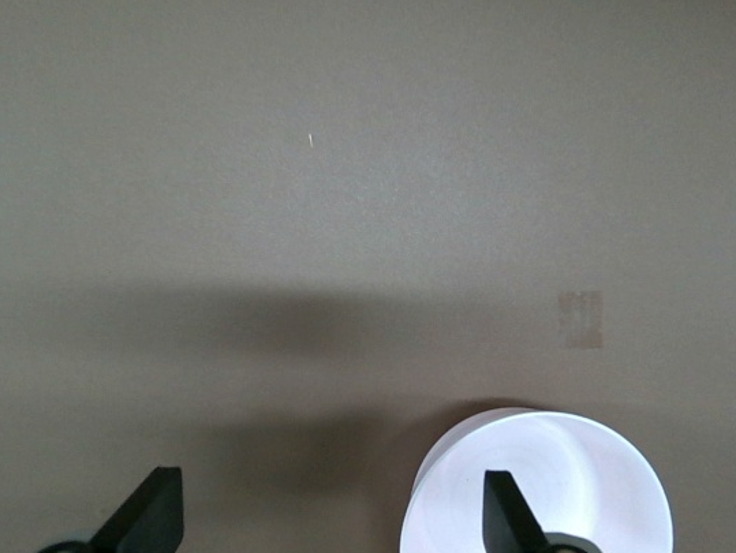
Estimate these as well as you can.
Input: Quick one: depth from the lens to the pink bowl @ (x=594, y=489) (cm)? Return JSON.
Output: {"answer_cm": 26.2}
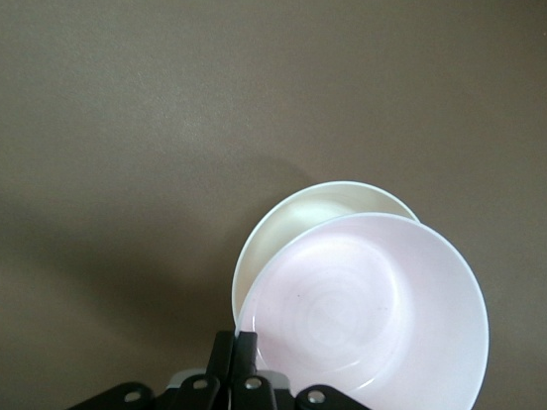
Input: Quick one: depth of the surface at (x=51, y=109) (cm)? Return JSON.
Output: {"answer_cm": 20.8}
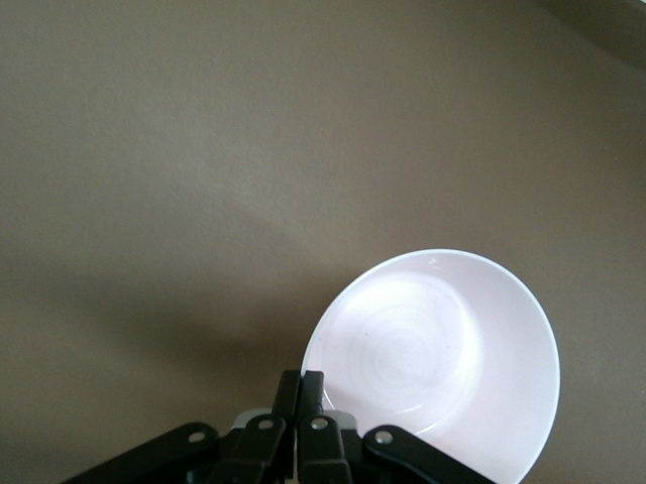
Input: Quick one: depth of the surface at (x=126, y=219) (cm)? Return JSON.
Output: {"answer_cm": 24.8}
